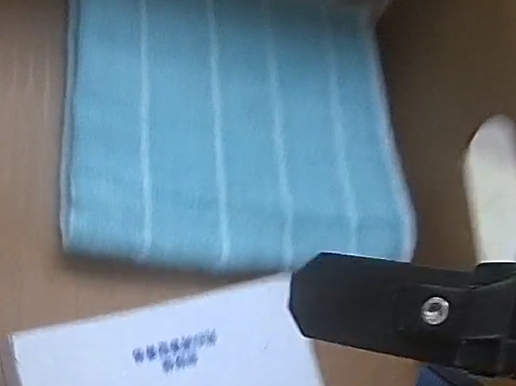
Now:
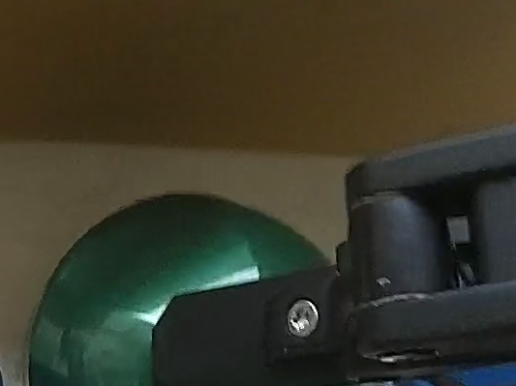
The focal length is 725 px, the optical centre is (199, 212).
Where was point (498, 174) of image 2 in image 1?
on the gripper
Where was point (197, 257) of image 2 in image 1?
out of view
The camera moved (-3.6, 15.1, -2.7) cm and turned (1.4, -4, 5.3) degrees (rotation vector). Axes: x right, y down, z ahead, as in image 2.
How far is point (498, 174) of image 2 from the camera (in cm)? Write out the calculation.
In image 1: it moves with the camera, so can't triangulate
Depth: about 7.0 cm
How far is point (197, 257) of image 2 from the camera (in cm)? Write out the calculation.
In image 1: out of view, so can't triangulate
Depth: about 13.6 cm
